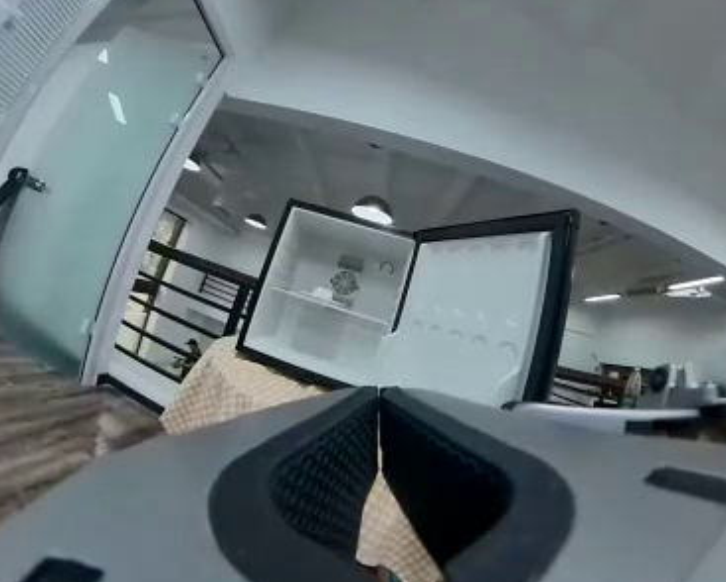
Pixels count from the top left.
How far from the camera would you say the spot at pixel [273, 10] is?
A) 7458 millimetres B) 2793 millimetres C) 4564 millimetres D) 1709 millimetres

D

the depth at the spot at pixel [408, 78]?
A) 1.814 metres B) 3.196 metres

A

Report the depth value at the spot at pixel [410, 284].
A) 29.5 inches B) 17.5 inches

A

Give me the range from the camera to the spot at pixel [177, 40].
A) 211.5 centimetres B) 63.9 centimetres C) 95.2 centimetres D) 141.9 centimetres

D

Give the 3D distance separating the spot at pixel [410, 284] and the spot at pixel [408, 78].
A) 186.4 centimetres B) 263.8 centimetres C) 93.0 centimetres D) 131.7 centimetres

A

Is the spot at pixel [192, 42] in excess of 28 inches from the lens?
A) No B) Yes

B

